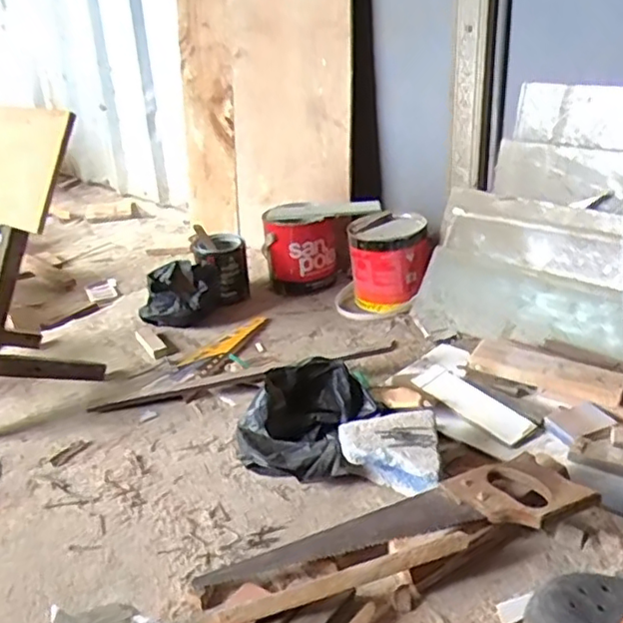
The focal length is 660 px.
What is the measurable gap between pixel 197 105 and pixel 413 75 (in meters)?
0.604

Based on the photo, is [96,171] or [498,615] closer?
[498,615]

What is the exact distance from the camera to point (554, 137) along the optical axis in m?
1.168

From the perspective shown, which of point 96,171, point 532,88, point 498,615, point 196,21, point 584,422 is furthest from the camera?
point 96,171

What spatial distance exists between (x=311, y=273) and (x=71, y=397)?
1.825 ft

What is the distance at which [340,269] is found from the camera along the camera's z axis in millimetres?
1437

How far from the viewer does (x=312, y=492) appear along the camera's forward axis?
85.0cm

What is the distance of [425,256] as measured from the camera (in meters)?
1.271

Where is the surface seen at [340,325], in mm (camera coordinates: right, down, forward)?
(56, 27, 1245)

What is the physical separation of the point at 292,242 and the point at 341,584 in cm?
83.9

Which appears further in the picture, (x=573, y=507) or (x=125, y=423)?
(x=125, y=423)

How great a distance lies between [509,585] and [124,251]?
141.1 cm

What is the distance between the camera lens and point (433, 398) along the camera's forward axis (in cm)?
93.8

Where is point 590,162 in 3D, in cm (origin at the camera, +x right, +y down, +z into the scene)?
(47.7, -25.5, 112.7)

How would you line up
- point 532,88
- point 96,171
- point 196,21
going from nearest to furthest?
point 532,88, point 196,21, point 96,171

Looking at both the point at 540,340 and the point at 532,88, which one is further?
the point at 532,88

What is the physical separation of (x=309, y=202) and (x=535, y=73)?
1.675 ft

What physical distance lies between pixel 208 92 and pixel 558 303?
46.65 inches

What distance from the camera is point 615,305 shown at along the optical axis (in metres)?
0.999

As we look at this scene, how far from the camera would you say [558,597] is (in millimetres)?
590

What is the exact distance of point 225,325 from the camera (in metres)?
1.293

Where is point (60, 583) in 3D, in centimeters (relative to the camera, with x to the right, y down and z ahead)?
(-27.9, 30.2, 73.1)

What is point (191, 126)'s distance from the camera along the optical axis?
69.52 inches
